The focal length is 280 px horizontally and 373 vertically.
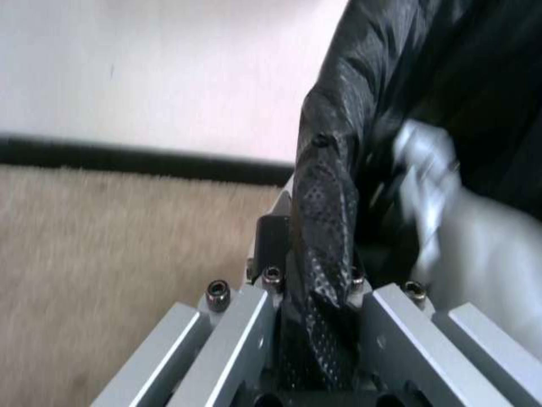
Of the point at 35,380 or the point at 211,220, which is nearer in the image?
the point at 35,380

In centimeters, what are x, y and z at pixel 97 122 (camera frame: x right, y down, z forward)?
(-31.8, -10.8, 50.1)

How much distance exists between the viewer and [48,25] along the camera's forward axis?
406 millimetres

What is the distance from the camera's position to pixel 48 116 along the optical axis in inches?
18.87

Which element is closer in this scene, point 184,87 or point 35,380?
point 35,380

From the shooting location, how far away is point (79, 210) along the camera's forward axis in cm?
49.4

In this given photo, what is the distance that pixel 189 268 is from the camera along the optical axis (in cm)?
48.9

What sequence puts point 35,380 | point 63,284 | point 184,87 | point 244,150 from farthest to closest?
point 244,150 > point 184,87 > point 63,284 > point 35,380

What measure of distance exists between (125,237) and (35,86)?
0.23 meters

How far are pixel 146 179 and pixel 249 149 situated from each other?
8.59 inches

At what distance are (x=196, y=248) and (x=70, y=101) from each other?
0.943ft

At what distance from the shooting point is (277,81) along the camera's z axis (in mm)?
520

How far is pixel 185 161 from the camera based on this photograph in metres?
0.58

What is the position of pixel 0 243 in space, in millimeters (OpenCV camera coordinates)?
(-424, 49, 428)

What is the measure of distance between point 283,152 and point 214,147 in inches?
5.97

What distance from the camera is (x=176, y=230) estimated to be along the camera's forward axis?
0.52m

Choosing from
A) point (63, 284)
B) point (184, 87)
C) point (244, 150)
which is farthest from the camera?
point (244, 150)

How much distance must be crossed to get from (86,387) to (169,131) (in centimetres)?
34.1

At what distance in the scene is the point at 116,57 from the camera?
0.45 m

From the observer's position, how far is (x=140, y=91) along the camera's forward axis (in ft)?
1.59

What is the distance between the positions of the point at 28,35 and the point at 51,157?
171 millimetres

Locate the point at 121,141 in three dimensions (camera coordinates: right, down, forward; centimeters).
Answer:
(-28.9, -8.8, 53.0)

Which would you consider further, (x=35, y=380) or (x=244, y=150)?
(x=244, y=150)
